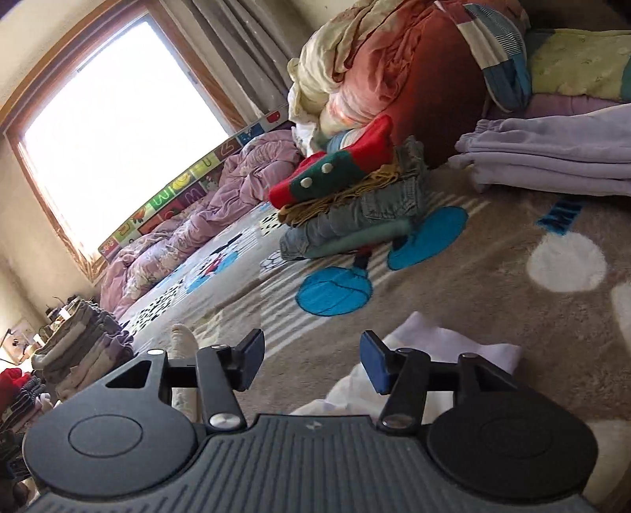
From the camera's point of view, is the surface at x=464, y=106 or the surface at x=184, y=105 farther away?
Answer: the surface at x=184, y=105
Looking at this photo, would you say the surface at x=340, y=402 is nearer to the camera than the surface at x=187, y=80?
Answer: yes
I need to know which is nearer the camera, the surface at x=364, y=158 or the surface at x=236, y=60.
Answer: the surface at x=364, y=158
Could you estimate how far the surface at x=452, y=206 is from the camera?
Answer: 0.308 metres
